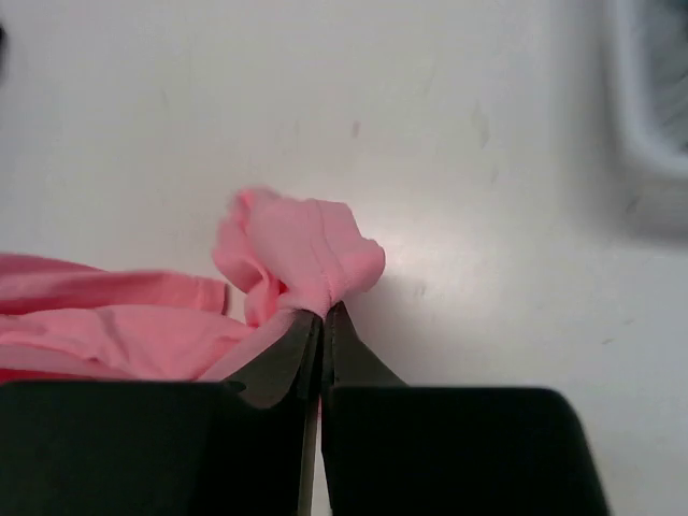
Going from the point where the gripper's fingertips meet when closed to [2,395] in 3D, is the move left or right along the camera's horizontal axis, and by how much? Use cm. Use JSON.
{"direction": "left", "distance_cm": 2.1}

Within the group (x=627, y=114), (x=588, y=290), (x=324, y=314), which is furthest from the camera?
(x=588, y=290)

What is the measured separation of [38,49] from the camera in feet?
1.640

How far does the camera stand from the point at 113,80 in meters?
0.467

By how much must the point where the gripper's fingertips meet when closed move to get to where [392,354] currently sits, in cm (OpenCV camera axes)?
(4.6, 5.8, 20.0)

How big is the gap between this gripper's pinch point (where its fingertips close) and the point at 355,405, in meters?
0.117

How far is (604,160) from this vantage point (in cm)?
34.4

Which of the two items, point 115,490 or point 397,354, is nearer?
point 115,490

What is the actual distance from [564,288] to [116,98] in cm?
49.0

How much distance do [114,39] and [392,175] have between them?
1.214 feet

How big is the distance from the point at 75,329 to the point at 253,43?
324 mm

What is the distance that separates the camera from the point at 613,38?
12.97 inches

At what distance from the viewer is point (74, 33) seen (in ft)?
1.615

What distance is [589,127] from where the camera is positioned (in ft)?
1.153

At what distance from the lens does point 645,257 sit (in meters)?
0.324

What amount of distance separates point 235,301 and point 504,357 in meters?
0.231

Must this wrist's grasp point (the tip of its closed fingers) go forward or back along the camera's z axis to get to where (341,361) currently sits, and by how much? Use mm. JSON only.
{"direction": "back", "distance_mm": 59}

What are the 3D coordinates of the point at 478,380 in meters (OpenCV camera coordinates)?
(0.106, 0.091, 0.331)

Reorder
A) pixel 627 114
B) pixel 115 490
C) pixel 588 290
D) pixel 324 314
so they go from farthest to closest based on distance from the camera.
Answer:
pixel 588 290, pixel 627 114, pixel 324 314, pixel 115 490

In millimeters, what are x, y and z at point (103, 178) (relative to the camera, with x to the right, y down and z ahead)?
(-256, -91, 444)

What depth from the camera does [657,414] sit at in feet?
0.993

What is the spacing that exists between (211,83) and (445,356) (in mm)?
358

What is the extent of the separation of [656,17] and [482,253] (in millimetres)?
228

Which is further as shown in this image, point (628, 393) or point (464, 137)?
point (464, 137)

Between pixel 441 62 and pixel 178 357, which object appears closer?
pixel 178 357

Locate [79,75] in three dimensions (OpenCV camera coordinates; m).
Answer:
(-0.305, -0.217, 0.479)

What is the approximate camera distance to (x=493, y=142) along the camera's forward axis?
36.6cm
